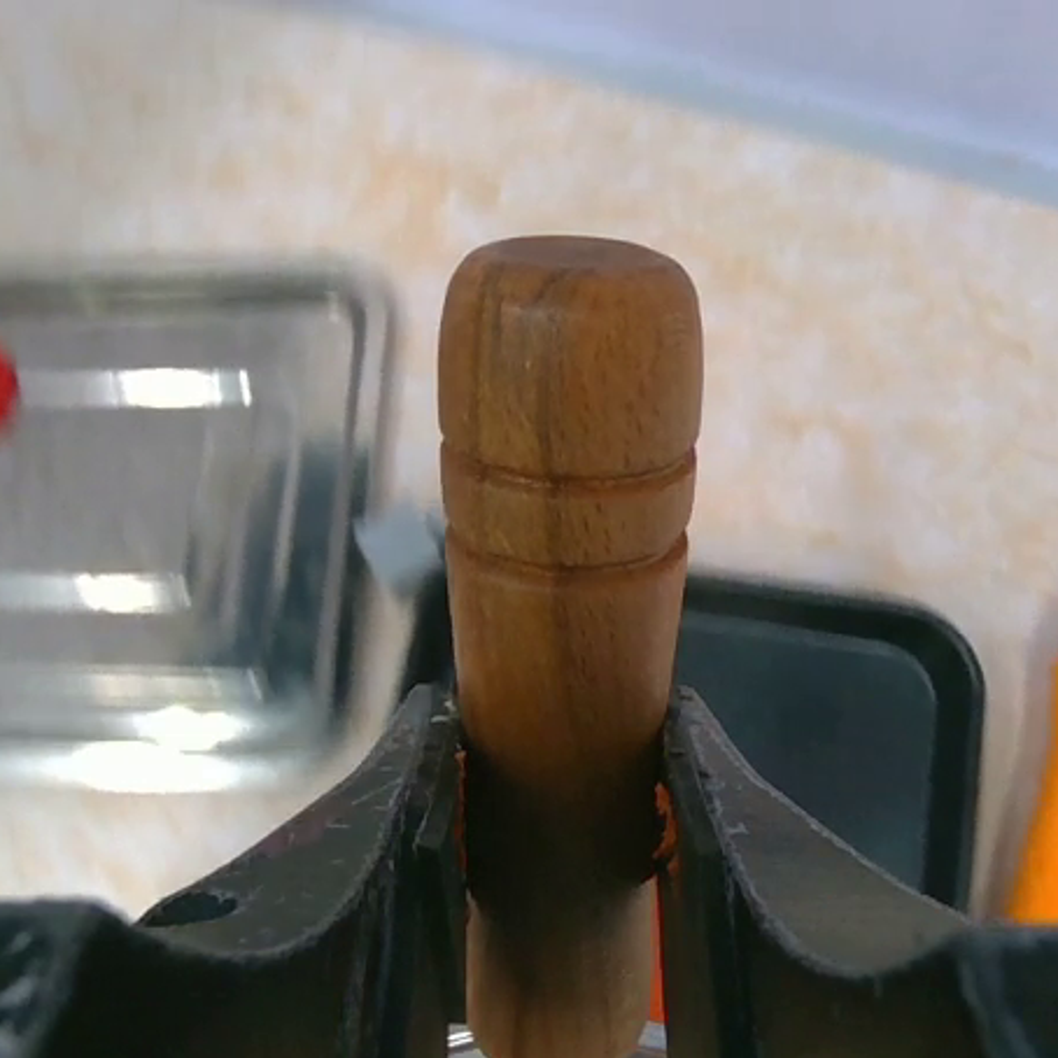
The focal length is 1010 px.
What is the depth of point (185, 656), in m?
0.463
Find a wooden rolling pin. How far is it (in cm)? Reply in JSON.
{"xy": [569, 355], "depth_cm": 9.5}
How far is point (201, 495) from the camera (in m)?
0.486
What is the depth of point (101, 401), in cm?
50.6
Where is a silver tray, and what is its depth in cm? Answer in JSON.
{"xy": [103, 565], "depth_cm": 48.0}
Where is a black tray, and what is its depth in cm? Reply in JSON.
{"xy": [837, 681], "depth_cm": 43.8}
